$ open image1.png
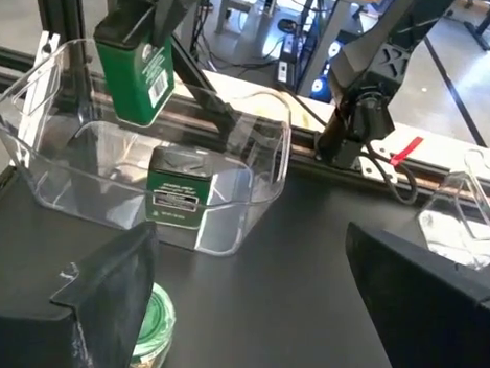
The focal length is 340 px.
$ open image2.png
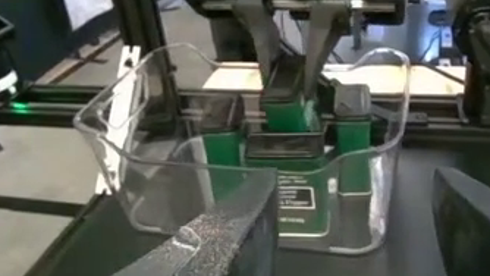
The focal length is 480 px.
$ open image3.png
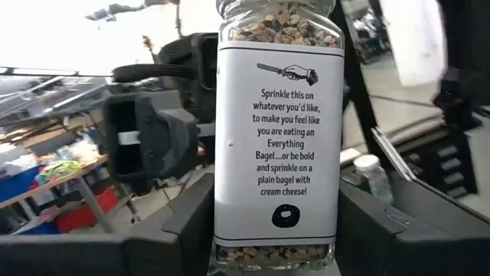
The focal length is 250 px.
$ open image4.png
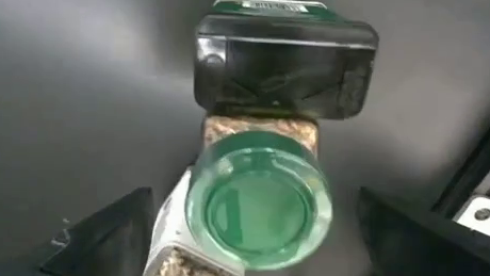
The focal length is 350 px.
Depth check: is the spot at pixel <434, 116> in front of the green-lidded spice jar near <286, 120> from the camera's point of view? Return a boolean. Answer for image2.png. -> false
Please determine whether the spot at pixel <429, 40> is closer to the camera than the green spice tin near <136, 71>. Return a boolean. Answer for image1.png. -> false
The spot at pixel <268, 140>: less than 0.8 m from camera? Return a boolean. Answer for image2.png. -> true
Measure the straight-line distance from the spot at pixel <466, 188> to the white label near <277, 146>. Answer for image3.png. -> Between the spot at pixel <466, 188> and the white label near <277, 146>, the distance is 0.85 m.
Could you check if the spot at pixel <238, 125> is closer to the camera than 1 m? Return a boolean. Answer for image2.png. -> true
